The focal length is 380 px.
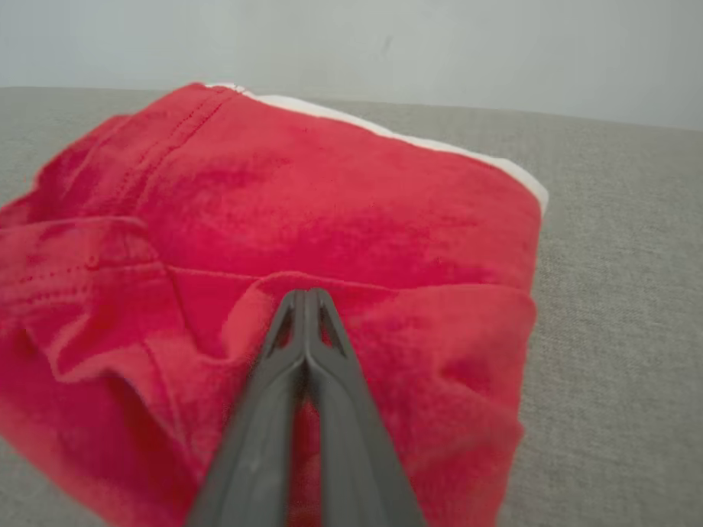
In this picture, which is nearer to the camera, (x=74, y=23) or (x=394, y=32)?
(x=394, y=32)

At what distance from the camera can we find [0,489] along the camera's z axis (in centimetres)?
10.6

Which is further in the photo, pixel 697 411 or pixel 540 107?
pixel 540 107

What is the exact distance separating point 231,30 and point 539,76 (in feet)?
1.135

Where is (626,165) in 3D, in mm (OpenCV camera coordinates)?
(140, -50, 204)

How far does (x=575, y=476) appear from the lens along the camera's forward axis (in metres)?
0.103

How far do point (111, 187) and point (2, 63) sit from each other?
28.12 inches

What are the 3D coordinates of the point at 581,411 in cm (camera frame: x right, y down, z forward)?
(6.9, 4.4, 11.5)

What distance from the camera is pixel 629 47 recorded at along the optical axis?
370 mm

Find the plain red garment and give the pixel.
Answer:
(326, 194)

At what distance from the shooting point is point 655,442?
108 millimetres

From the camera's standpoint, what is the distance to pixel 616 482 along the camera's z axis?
0.101 meters

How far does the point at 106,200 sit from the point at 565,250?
7.01 inches

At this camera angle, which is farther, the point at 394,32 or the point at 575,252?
the point at 394,32

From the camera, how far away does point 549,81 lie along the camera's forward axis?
0.405 meters

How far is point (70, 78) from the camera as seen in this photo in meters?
0.552

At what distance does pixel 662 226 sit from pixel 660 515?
11.9 cm

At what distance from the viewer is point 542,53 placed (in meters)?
0.391
